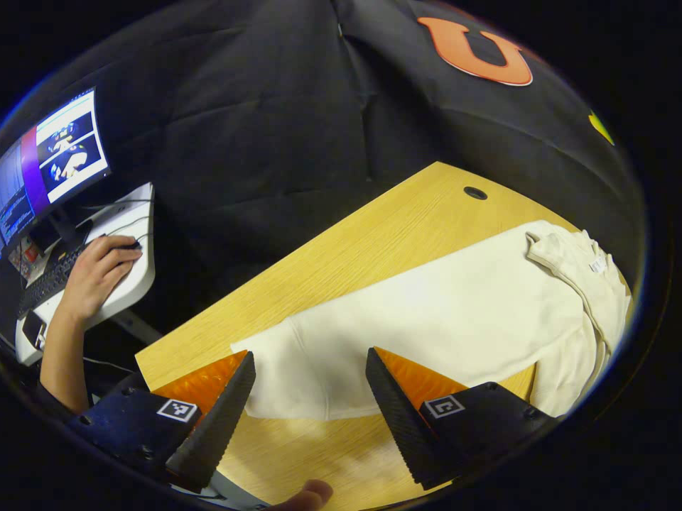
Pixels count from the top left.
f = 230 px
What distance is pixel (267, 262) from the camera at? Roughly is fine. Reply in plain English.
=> The distance from the camera to pixel (267, 262) is 890 millimetres.
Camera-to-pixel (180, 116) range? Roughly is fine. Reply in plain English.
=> The distance from the camera to pixel (180, 116) is 414 millimetres.
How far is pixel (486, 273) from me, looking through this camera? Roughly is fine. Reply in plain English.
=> In camera coordinates, pixel (486, 273) has a depth of 242 millimetres.
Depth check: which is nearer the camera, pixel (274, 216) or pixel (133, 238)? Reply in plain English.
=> Depth-wise, of pixel (274, 216) and pixel (133, 238), the nearer is pixel (133, 238).
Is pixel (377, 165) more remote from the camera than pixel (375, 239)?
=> yes
